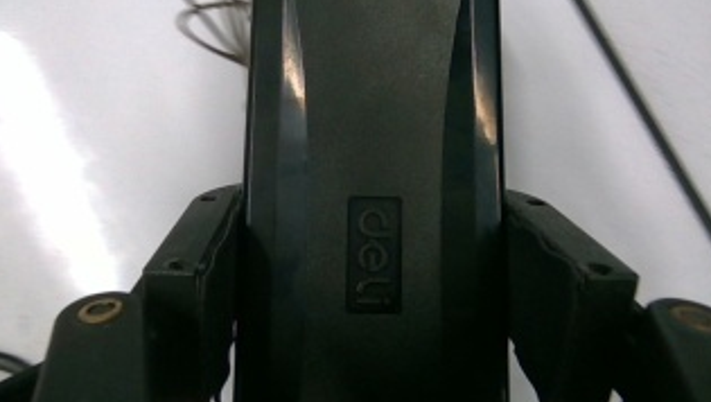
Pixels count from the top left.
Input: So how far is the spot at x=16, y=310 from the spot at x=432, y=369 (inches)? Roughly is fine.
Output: 4 in
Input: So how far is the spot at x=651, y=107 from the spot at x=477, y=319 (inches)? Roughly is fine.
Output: 4 in
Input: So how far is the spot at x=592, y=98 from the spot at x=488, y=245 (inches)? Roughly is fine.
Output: 3 in
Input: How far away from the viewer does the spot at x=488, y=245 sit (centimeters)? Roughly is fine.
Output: 8 cm
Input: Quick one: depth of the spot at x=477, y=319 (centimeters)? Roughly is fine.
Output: 8 cm
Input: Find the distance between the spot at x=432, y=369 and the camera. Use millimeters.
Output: 76 mm
